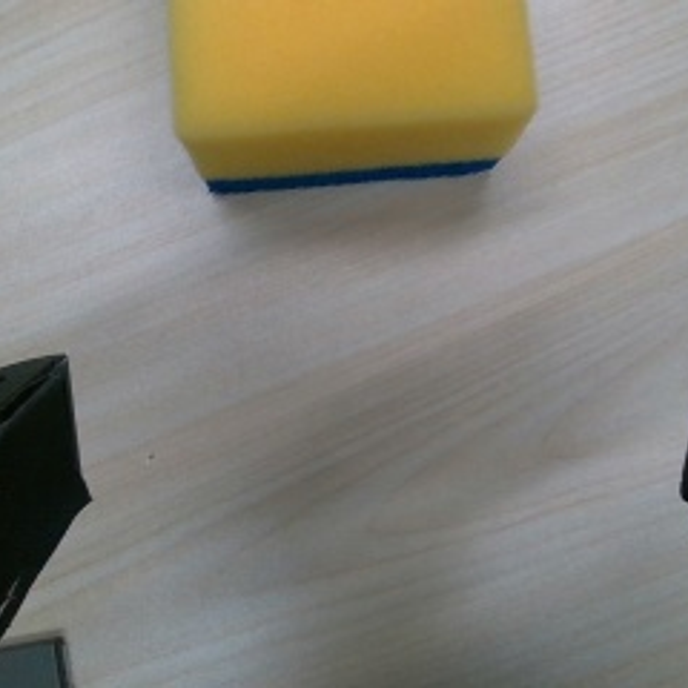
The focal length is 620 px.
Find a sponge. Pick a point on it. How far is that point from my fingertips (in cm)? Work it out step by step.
Where the fingertips would meet: pixel (377, 385), depth: about 11.4 cm
Sponge: pixel (354, 78), depth: about 11.4 cm
Forward = object depth - fingertip depth = 11.4 - 11.4 = 0.0 cm
Right of the fingertips: about -0.4 cm
Down from the fingertips: about -5.6 cm
Total distance = sqrt(forward^2 + right^2 + down^2) = sqrt(0.0^2 + (-0.4)^2 + (-5.6)^2) = 5.6 cm
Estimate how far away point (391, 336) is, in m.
0.147
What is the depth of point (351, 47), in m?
0.114
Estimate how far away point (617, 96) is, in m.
0.150
